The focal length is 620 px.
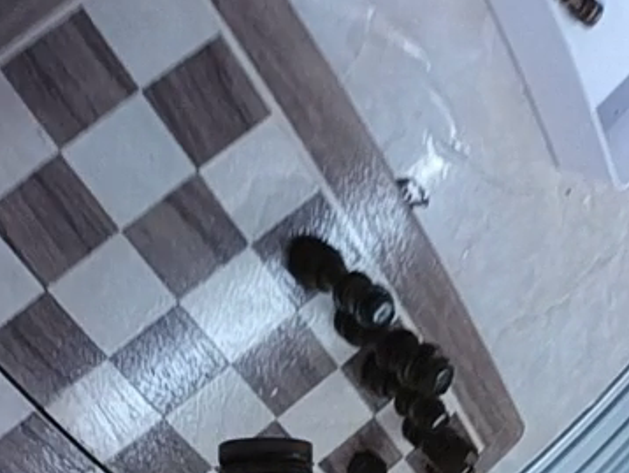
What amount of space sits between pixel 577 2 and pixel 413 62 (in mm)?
92

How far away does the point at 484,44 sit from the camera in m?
0.25

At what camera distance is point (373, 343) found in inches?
8.23

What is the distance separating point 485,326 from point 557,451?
12.3 centimetres

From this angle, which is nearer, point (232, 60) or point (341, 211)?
point (232, 60)

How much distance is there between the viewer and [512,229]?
28.2 centimetres

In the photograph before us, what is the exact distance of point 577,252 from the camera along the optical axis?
0.31 meters

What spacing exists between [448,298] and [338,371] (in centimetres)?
5.3

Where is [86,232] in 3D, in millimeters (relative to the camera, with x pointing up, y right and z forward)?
(1, -68, 178)

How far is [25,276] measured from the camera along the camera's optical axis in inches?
6.81

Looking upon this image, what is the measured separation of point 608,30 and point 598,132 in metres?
0.08

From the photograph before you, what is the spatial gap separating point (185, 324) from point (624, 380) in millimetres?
295

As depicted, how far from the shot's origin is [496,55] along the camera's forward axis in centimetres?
25.5

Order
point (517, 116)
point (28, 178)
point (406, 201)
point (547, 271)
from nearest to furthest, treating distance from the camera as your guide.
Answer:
point (28, 178), point (406, 201), point (517, 116), point (547, 271)

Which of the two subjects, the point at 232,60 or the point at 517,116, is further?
the point at 517,116

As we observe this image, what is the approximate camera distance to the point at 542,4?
220 millimetres

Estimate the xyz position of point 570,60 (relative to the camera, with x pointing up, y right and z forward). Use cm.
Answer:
(6.8, 10.3, 22.8)

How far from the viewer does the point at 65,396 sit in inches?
7.36

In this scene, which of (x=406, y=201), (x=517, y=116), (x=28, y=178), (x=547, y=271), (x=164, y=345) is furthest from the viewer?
(x=547, y=271)

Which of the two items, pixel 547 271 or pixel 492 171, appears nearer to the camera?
pixel 492 171

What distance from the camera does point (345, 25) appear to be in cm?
22.3

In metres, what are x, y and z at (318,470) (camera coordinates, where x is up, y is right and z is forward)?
(-0.094, 0.003, 0.238)
